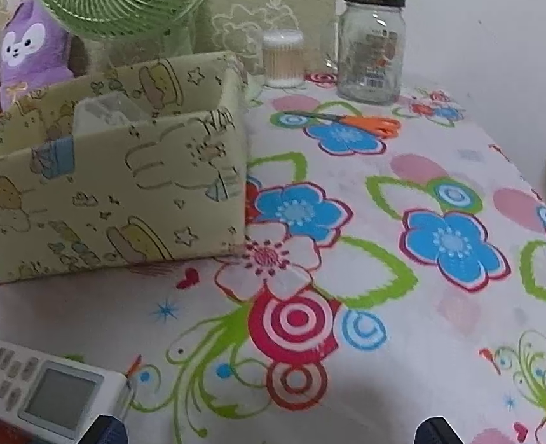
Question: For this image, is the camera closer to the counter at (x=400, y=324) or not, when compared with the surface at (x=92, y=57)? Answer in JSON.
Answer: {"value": true}

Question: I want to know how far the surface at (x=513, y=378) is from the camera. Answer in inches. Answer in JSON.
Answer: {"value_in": 6.7}

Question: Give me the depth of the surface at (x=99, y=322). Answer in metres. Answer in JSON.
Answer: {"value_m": 0.214}

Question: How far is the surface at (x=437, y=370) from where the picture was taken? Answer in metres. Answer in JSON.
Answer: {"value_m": 0.179}

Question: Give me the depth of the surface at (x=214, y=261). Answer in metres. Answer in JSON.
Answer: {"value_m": 0.251}

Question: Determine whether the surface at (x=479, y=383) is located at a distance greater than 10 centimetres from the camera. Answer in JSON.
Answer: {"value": true}

